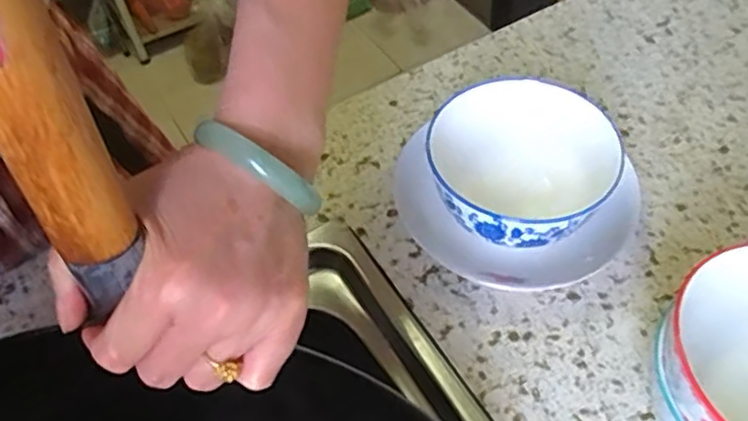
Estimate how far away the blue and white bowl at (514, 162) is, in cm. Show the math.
Endpoints: (427, 162), (625, 162)
Physical span ≈ 13.9 cm
Span in the image = 625 - 427 = 198 px
Focal length ≈ 640 px
Distance from the camera = focal length × physical span / span in the image = 640 × 13.9 / 198 = 44.9 cm
